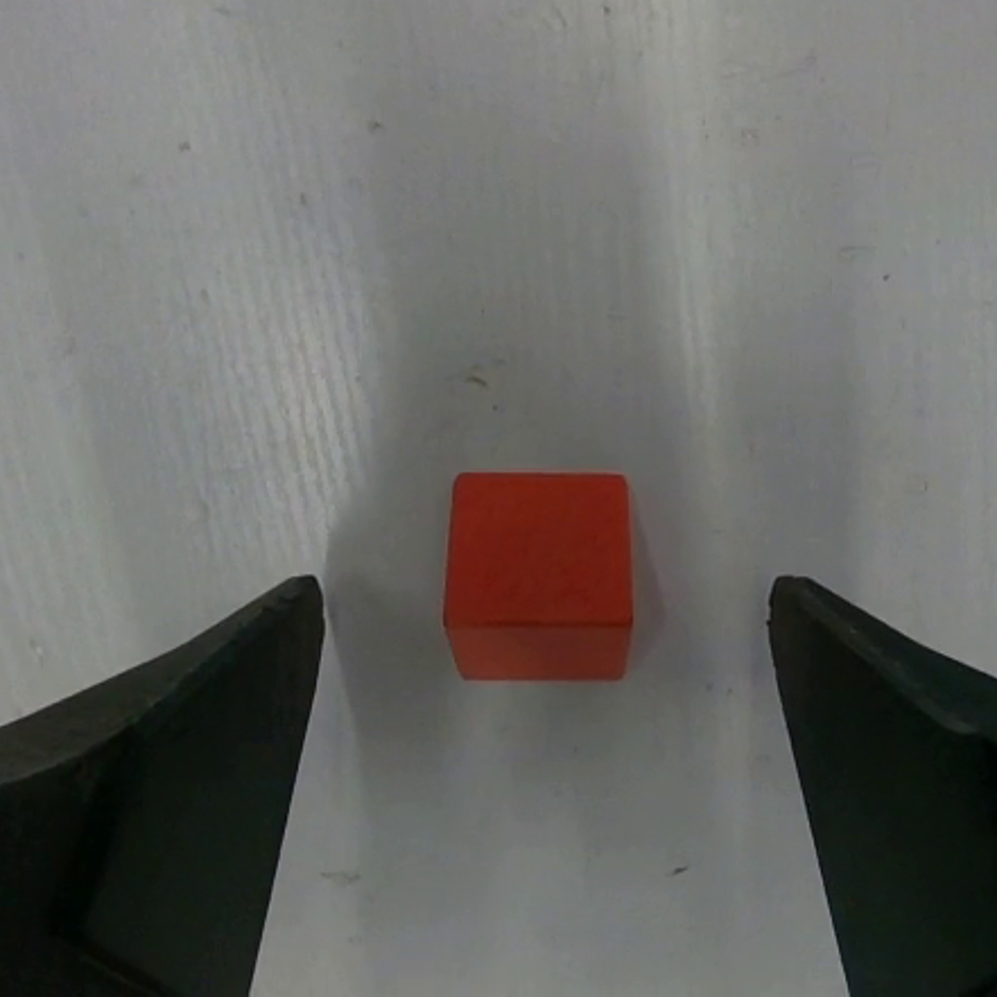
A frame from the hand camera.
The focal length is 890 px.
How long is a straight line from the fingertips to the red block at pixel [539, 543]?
8 millimeters
